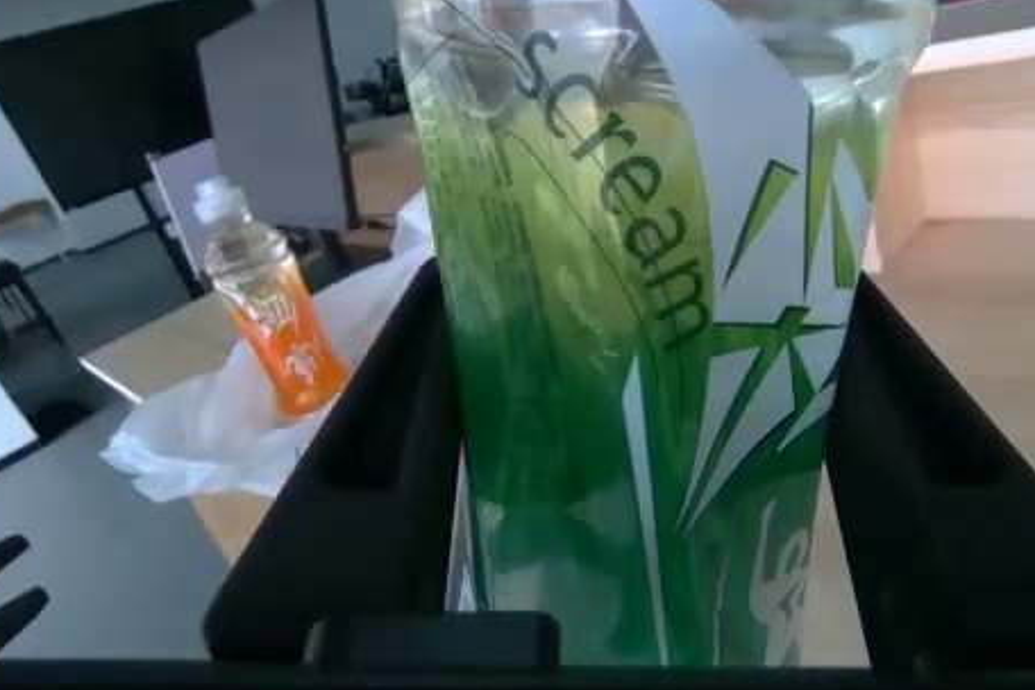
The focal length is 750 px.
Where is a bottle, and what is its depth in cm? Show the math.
Location: (255, 273)
Edges: (231, 310), (300, 276)
Size in the image = sqrt((300 - 231)^2 + (310 - 276)^2) = 77 px
Actual size: about 6.2 cm
Distance = focal length * actual size / size in the image = 750 * 6.2 / 77 = 60.4 cm
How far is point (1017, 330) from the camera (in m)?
0.450
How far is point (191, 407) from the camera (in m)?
0.618
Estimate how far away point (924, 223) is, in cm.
61.1
